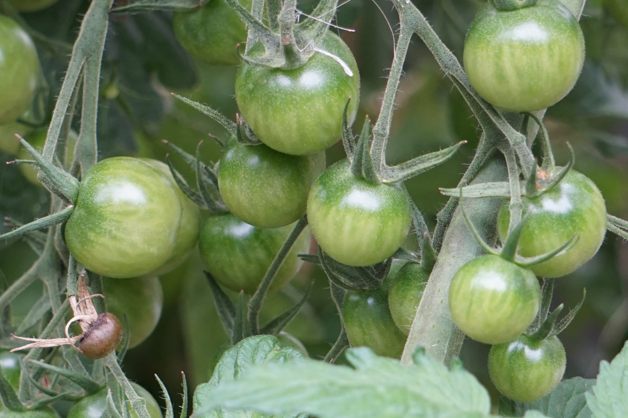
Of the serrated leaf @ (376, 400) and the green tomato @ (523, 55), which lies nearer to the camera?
Pretty sure it's the serrated leaf.
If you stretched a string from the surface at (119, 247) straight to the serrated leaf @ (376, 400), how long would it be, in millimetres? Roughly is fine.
approx 105 millimeters
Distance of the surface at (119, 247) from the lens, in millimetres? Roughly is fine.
Roughly 378 millimeters.
